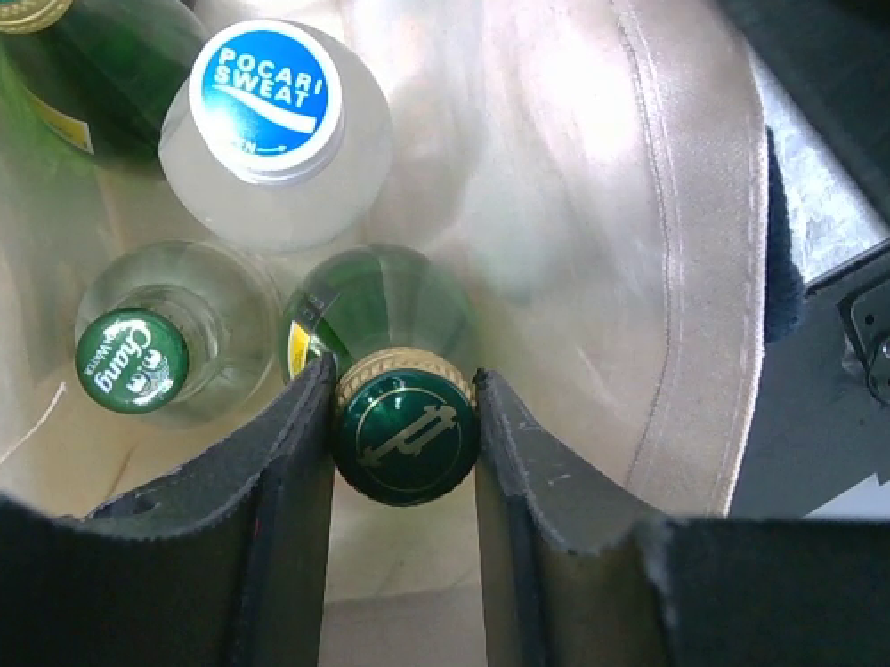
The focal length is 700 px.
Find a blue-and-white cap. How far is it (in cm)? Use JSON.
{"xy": [267, 102], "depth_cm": 13.6}
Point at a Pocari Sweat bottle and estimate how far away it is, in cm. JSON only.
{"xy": [275, 152], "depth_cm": 13.7}
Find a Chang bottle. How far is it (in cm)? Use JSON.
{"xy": [100, 45], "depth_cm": 19.2}
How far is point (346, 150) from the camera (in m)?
0.168
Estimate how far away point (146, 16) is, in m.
0.214
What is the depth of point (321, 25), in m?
0.330
